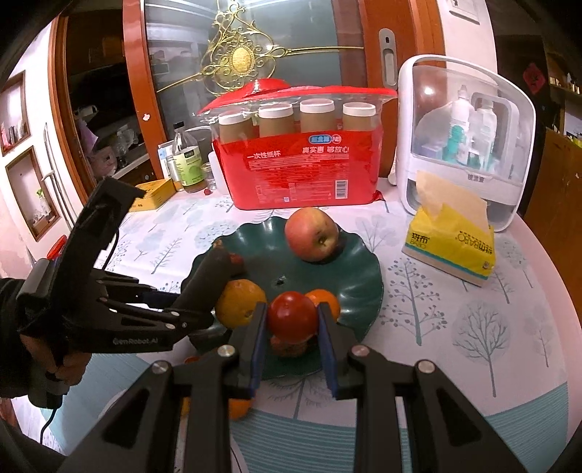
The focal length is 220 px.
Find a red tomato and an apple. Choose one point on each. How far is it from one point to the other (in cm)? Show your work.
Red tomato: pixel (291, 317), depth ~ 10.9 cm
Apple: pixel (312, 234), depth ~ 26.1 cm
Difference in the image plane ~ 5.8 cm
Depth difference = 26.1 - 10.9 = 15.2 cm
Total distance = sqrt(difference in the image plane**2 + depth difference**2) = sqrt(5.8**2 + 15.2**2) = 16.3 cm
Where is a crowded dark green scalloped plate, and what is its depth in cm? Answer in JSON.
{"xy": [350, 275], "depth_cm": 26.7}
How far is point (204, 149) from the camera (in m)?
0.53
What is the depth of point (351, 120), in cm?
29.7
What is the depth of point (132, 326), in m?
0.11
